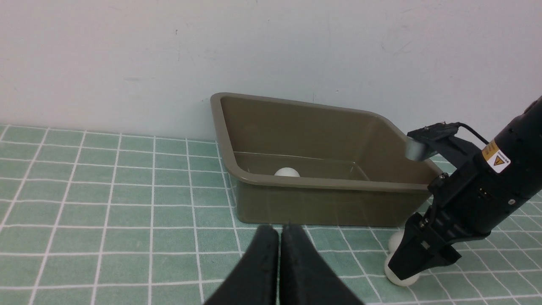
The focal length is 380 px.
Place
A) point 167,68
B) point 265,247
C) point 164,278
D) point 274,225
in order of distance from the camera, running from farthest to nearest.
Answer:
point 167,68, point 274,225, point 164,278, point 265,247

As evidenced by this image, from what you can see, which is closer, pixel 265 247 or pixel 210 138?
pixel 265 247

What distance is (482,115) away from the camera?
0.746m

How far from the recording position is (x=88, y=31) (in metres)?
0.487

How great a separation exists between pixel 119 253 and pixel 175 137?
25.7cm

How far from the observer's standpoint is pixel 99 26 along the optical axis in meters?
0.486

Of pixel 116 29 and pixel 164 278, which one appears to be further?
pixel 116 29

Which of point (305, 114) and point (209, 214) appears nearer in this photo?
point (209, 214)

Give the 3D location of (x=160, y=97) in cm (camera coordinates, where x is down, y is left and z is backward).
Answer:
(-8.9, 16.5, -56.4)

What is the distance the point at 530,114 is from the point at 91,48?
0.496 meters

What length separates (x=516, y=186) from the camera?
32.8cm

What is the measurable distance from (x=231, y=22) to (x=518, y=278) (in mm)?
528

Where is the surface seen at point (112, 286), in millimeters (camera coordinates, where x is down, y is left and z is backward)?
(120, 149, -356)

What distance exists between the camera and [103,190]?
0.464m

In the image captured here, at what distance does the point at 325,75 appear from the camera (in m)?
0.607

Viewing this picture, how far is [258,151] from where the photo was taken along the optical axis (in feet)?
2.042

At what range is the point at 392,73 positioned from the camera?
635mm

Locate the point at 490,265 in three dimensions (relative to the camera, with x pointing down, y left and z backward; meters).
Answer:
(0.151, -0.303, -0.536)

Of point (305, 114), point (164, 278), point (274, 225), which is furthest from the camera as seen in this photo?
point (305, 114)

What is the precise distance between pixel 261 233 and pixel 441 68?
0.642 meters

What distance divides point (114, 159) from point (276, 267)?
484 mm

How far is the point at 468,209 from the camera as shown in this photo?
1.171ft

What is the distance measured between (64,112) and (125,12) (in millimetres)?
172
